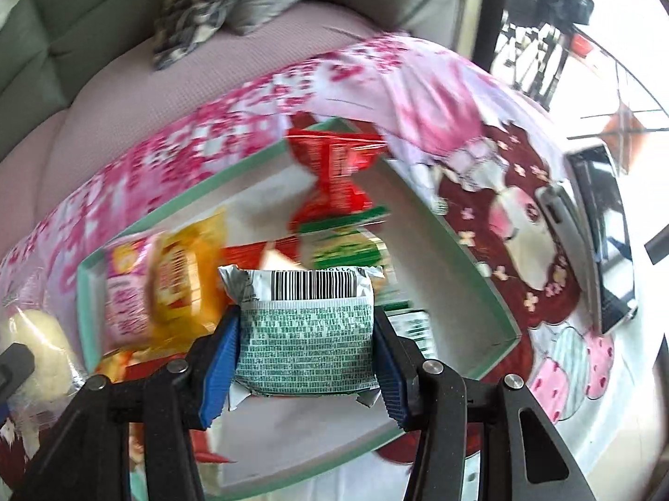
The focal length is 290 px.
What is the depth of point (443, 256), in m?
0.189
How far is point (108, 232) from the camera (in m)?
0.265
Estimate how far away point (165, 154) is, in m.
0.306
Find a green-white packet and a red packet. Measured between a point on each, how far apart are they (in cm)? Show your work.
Green-white packet: pixel (308, 325), depth ≈ 10.4 cm
Red packet: pixel (333, 156), depth ≈ 18.8 cm
Offset across the image ≈ 8.9 cm
Depth offset = 18.8 - 10.4 = 8.4 cm
Total distance = sqrt(offset across the image^2 + depth offset^2) = sqrt(8.9^2 + 8.4^2) = 12.2 cm
